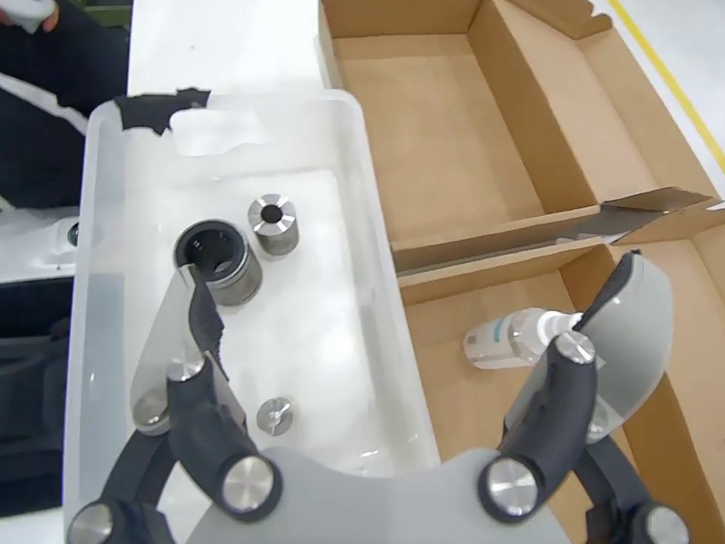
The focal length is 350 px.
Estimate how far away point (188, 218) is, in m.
0.33
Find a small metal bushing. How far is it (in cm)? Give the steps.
Pixel: (272, 215)
Edges: (268, 194), (280, 256)
Apparent span = √((280 - 268)² + (256 - 194)²) = 63 px
Actual span ≈ 5.7 cm
Distance = focal length · actual span / apparent span = 350 · 5.7 / 63 = 31.7 cm
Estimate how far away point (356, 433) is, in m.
0.28
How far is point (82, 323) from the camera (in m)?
0.20
